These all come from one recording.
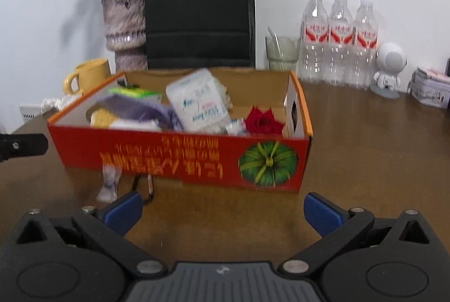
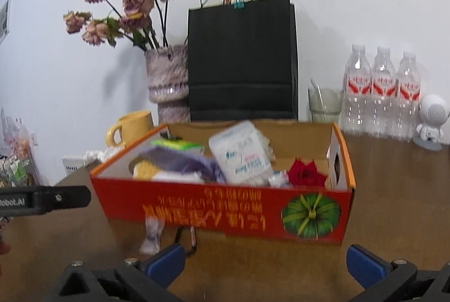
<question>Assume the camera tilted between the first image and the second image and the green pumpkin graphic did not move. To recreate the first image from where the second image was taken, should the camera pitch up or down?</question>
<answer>Down.</answer>
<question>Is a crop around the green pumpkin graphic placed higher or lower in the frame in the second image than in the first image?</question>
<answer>Lower.</answer>
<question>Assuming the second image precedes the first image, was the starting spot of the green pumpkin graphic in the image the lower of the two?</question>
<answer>Yes.</answer>
